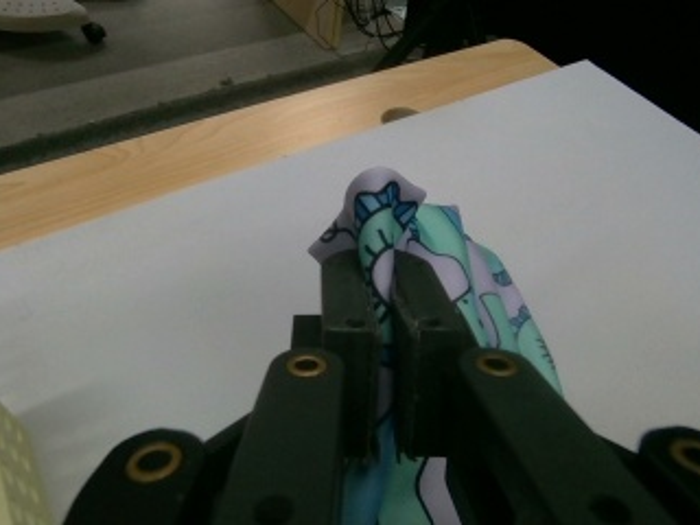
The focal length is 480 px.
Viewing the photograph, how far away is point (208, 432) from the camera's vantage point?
0.247m

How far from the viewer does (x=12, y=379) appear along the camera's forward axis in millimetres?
246

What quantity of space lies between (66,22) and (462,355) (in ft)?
5.736

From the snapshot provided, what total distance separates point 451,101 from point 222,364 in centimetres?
37.4

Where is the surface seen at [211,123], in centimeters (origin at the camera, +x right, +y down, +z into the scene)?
(-12.8, -12.7, 42.7)

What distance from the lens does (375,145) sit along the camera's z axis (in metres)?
0.409

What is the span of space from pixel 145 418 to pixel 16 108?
138.5cm

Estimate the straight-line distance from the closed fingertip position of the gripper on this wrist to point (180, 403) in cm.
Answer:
18.3

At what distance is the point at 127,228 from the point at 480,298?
0.867ft

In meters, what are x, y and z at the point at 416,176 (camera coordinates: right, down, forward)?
(0.054, -0.071, 0.394)

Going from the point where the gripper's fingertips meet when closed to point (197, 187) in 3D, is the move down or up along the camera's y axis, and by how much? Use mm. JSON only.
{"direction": "up", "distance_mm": 64}

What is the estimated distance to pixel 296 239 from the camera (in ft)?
1.096

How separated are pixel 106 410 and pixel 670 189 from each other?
0.473 m

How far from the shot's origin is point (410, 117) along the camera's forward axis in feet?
1.447

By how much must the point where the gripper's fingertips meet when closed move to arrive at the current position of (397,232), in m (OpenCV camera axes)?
(0.009, -0.015, 0.005)

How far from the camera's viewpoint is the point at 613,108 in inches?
19.68

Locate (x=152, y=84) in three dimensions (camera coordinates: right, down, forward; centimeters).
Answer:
(-59.9, -53.8, 139.4)

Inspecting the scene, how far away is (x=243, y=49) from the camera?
1.577 metres

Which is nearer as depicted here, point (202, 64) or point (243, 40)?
point (202, 64)

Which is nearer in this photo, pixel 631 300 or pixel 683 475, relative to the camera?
pixel 683 475

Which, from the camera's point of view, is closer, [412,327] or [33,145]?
[412,327]

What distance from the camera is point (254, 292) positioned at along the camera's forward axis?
0.996ft

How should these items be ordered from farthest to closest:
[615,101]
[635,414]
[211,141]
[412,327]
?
[615,101] > [211,141] > [635,414] > [412,327]

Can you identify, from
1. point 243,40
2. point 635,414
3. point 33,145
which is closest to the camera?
point 635,414

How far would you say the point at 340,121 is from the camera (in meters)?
0.458

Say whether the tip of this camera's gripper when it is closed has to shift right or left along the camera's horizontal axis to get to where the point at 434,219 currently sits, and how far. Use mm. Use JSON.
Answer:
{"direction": "right", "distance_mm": 22}
